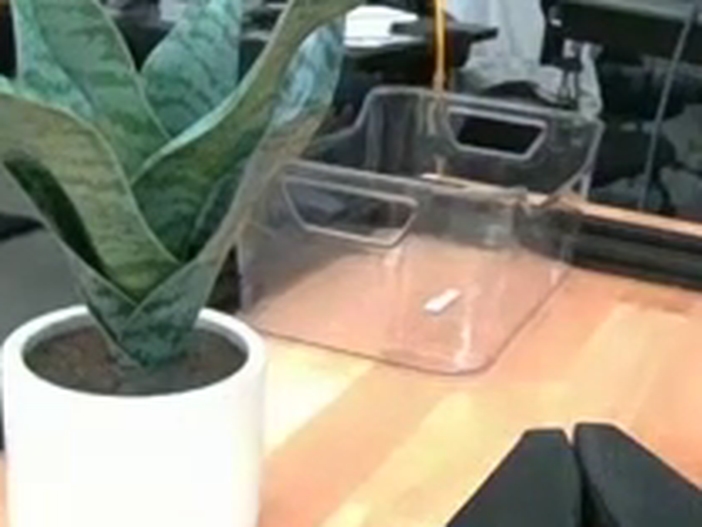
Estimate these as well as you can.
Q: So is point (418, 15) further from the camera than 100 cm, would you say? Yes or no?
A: yes
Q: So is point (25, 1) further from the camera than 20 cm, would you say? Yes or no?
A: yes
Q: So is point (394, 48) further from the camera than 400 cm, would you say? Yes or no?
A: no
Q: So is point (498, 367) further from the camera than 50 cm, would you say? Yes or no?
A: yes
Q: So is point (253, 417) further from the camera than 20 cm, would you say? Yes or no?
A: yes
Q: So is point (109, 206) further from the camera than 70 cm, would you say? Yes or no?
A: no
